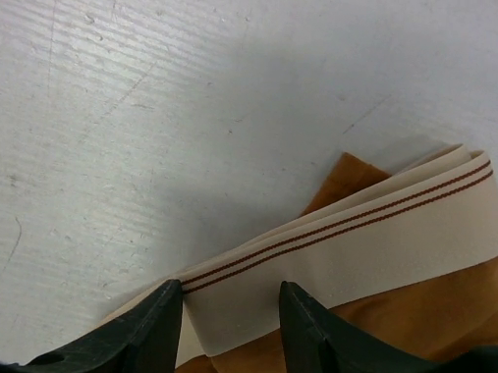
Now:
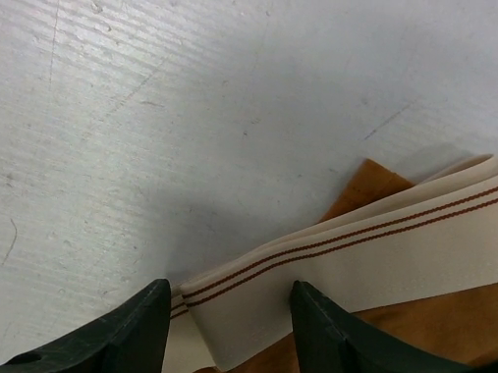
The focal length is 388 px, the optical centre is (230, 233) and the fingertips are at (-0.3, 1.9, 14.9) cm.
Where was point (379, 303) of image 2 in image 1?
[364, 293]
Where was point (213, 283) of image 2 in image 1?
[203, 273]
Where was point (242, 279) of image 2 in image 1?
[232, 272]
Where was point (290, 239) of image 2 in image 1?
[275, 234]
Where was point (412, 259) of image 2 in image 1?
[389, 245]
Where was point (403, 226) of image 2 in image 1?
[382, 214]
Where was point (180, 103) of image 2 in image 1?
[168, 105]
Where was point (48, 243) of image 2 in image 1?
[51, 239]
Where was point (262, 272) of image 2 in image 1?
[251, 267]
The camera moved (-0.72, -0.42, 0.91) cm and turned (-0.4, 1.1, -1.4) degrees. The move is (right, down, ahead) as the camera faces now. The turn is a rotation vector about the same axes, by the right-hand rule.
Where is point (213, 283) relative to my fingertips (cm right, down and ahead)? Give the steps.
In image 1: (203, 273)
Lens distortion: small
Corrected for the turn = (203, 273) rotated by (0.4, -1.1, 1.4) degrees = (195, 270)
Shift in x = 195 - 213 = -18 px
Pixels from centre = 195 - 230 = -35 px
Depth = (focal length × move right - pixels from centre × move ahead) / shift = (388 × (-0.72) - (-35) × 0.91) / (-18) = (-279.36 - (-31.85)) / (-18) = -247.51 / (-18) = 13.8 cm
Right of the camera = (x - centre x) × depth / focal length = (213 - 230) × 13.8 / 388 = -0.6 cm
Down from the camera = (y - centre y) × depth / focal length = (283 - 233) × 13.8 / 388 = 1.8 cm
Offset = (right, down, depth) - fingertips = (-0.6, 1.8, 13.8) - (-0.3, 1.9, 14.9) = (-0.3, -0.1, -1.1) cm
Between the fingers? maybe
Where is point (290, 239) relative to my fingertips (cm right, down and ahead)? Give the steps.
In image 1: (275, 234)
Lens distortion: small
Corrected for the turn = (275, 234) rotated by (0.4, -1.1, 1.4) degrees = (267, 232)
Shift in x = 267 - 290 = -23 px
Pixels from centre = 267 - 230 = 37 px
Depth = (focal length × move right - pixels from centre × move ahead) / shift = (388 × (-0.72) - 37 × 0.91) / (-23) = (-279.36 - 33.67) / (-23) = -313.03 / (-23) = 13.6 cm
Right of the camera = (x - centre x) × depth / focal length = (290 - 230) × 13.6 / 388 = 2.1 cm
Down from the camera = (y - centre y) × depth / focal length = (239 - 233) × 13.6 / 388 = 0.2 cm
Offset = (right, down, depth) - fingertips = (2.1, 0.2, 13.6) - (-0.3, 1.9, 14.9) = (2.4, -1.7, -1.3) cm
Between the fingers? no
